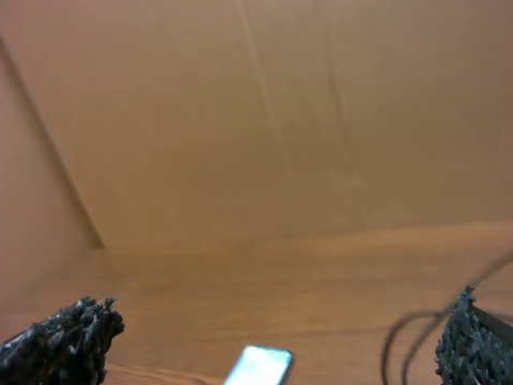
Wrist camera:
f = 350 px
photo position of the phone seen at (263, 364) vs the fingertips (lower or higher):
lower
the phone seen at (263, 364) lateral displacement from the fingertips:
2.4 cm left
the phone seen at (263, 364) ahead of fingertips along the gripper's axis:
25.3 cm
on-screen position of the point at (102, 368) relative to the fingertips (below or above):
below
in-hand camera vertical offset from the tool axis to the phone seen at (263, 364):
33.2 cm down
